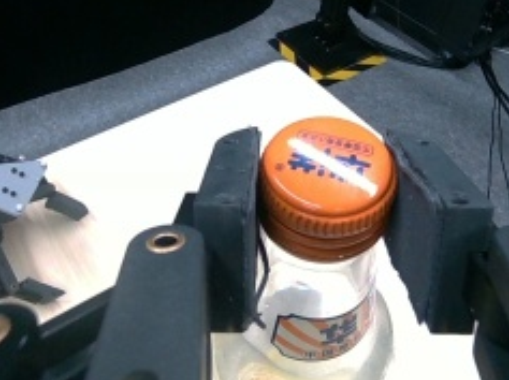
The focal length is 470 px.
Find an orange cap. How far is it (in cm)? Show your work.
Location: (327, 170)
Opposite edges: (263, 190), (394, 190)
Size in the image = 394 - 263 = 131 px
Real size ≈ 2.5 cm
Depth = focal length * real size / size in the image = 470 * 2.5 / 131 = 9.0 cm
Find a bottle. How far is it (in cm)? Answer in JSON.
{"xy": [314, 344], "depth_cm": 10.3}
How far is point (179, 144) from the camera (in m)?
0.60
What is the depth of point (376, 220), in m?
0.09
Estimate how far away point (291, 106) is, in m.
0.67
